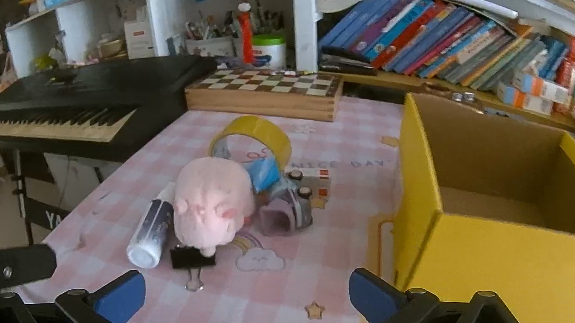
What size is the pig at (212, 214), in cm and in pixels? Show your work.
Real size ≈ 9.5 cm
Endpoints: (207, 256), (221, 158)
Apparent size = sqrt((221 - 207)^2 + (256 - 158)^2) = 99 px
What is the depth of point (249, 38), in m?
0.650
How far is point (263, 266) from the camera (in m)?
0.292
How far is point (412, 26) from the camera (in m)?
0.556
